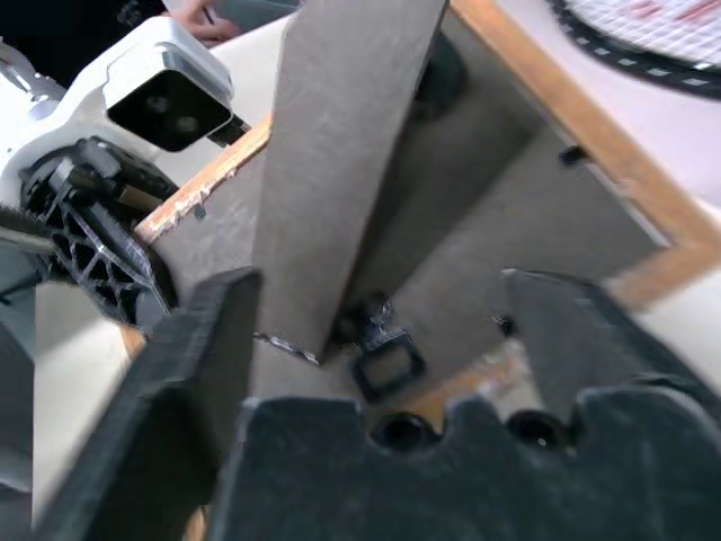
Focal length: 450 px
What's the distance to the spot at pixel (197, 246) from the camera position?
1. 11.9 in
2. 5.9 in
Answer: 2
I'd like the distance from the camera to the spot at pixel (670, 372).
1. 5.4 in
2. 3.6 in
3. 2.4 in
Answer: 3
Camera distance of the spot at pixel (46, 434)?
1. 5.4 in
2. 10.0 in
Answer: 2
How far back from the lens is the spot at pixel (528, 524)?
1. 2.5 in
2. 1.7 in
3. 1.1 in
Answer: 2
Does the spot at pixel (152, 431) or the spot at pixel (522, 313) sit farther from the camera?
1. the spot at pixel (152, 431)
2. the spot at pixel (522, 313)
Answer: 2
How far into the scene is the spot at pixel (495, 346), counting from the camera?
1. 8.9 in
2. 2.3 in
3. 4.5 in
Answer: 3
